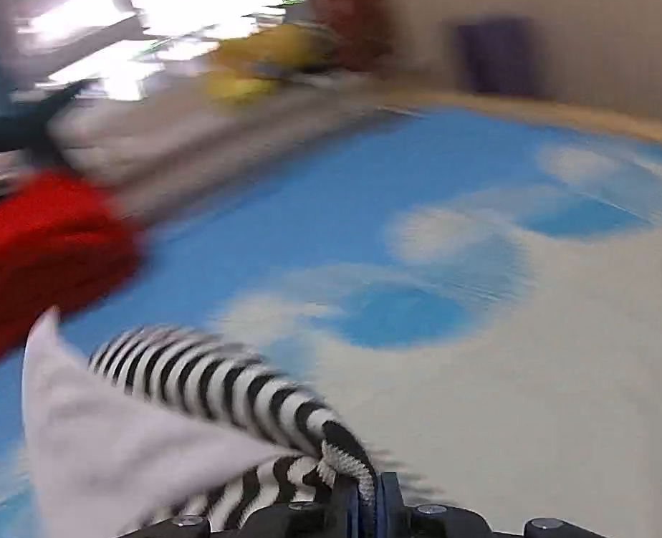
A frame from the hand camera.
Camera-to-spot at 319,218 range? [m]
0.93
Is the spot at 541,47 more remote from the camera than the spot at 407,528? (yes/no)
yes
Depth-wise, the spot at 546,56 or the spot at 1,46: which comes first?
spot at 546,56
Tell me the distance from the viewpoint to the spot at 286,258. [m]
0.82
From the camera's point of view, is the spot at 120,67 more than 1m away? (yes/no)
yes
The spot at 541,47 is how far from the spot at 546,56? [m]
0.03
